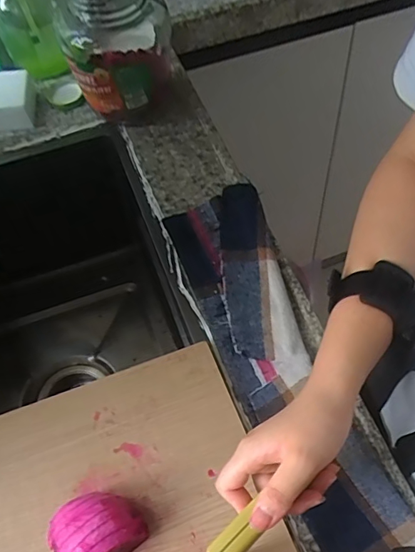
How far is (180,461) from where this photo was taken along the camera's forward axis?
0.405m

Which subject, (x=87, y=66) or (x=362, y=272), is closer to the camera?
(x=362, y=272)

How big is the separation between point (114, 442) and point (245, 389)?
131 millimetres

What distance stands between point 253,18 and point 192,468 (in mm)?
725

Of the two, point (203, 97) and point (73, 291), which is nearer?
point (73, 291)

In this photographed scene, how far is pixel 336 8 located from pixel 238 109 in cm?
22.0

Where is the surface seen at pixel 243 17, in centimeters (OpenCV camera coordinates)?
(6.1, -38.0, 86.1)

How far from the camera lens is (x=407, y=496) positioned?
37.1cm

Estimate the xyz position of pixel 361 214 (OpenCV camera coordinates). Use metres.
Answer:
(0.120, -0.042, 0.386)

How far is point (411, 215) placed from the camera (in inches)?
14.13

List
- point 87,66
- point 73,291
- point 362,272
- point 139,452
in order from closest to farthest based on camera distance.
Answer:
1. point 362,272
2. point 139,452
3. point 87,66
4. point 73,291

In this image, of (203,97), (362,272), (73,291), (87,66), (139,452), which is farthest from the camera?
(203,97)

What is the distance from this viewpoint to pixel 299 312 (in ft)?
1.639

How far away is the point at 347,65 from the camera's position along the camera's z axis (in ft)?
3.448

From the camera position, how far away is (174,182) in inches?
24.55

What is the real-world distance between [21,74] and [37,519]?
56.1 centimetres

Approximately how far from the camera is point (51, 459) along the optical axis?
0.418 m

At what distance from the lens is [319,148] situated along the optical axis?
3.841 ft

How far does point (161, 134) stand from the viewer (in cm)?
68.4

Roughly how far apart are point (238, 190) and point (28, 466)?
0.368 meters

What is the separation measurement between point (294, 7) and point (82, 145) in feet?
1.429

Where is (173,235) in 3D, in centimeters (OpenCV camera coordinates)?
(-3.6, -3.7, 57.1)

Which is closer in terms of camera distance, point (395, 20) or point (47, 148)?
point (47, 148)
